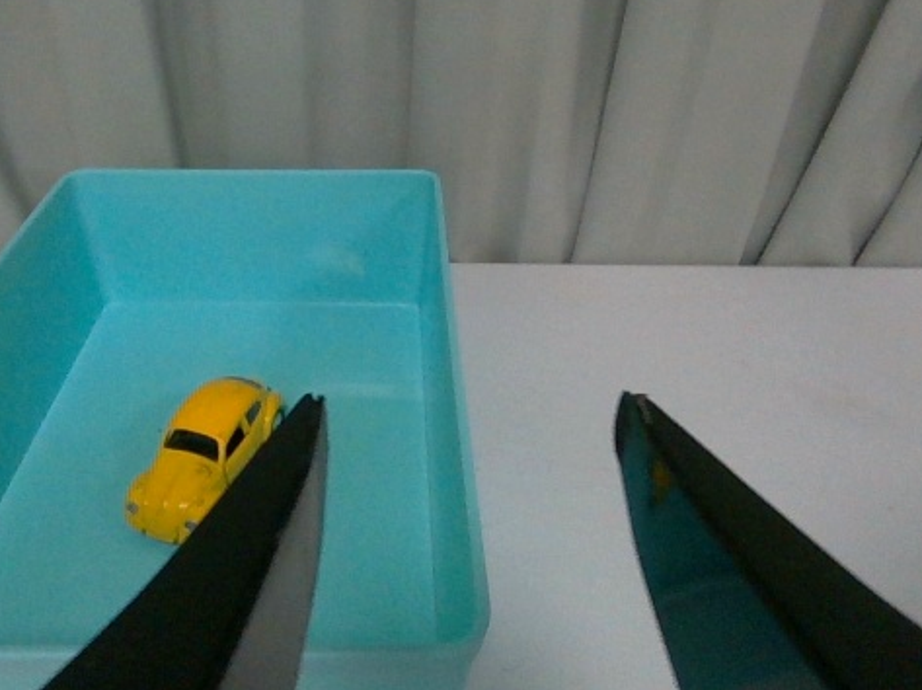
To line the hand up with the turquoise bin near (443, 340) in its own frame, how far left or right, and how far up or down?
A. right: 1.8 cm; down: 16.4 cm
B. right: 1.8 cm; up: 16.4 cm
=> A
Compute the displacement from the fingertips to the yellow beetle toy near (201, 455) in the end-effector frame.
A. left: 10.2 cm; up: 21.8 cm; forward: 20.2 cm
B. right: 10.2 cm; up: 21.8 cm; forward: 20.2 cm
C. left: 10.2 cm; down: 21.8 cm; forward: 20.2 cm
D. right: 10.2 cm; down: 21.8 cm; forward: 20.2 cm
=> C
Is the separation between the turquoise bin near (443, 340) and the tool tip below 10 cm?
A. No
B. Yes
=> A
